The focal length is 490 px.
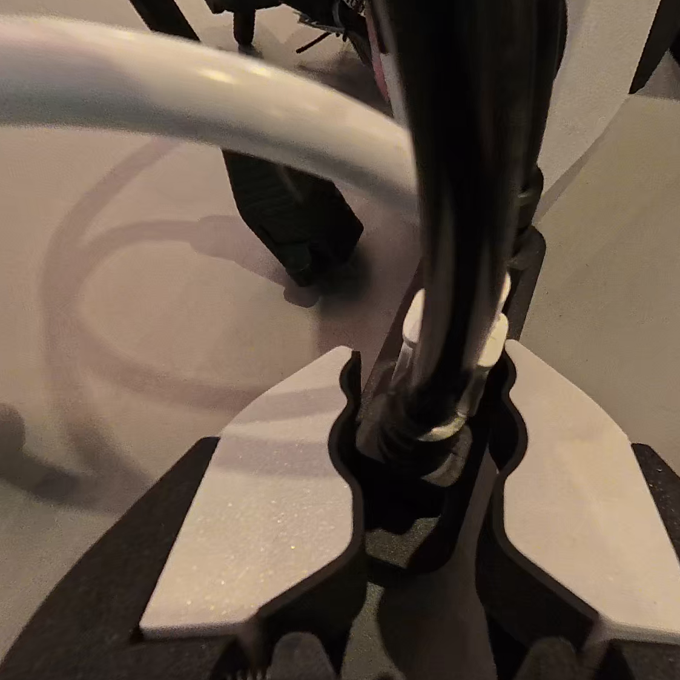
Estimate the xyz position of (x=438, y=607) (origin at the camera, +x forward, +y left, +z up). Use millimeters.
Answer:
(132, -29, -78)

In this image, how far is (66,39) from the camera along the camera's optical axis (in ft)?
0.172

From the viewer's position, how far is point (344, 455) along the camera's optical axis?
98mm

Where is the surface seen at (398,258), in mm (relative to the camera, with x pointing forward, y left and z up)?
(186, -25, 29)

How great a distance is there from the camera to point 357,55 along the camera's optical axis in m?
0.234

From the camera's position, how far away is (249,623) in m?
0.062

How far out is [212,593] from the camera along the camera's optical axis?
0.067 metres

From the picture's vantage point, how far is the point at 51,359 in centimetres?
17.2

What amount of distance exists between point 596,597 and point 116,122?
7.9 cm

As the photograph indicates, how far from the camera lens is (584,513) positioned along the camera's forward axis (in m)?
0.070

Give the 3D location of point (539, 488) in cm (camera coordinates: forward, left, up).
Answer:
(7.5, -3.4, -2.6)

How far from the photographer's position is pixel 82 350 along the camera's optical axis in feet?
0.567

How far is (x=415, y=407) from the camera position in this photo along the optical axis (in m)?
0.081
